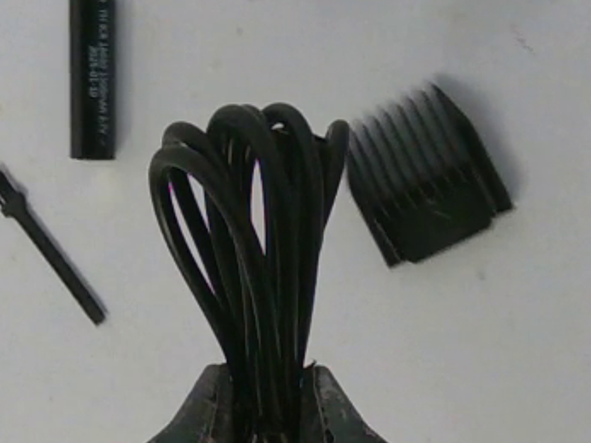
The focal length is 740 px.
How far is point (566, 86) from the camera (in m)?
0.247
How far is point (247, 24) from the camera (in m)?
0.276
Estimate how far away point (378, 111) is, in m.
0.267
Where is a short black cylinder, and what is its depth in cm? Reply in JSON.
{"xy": [94, 0], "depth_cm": 27.6}
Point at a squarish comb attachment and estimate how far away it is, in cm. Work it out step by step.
Pixel: (430, 193)
Opposite edges: (386, 106), (455, 243)
Size in the image = sqrt((455 - 386)^2 + (243 - 106)^2) = 153 px
Actual size ≈ 5.6 cm
Distance from the camera = focal length * actual size / size in the image = 740 * 5.6 / 153 = 27.1 cm
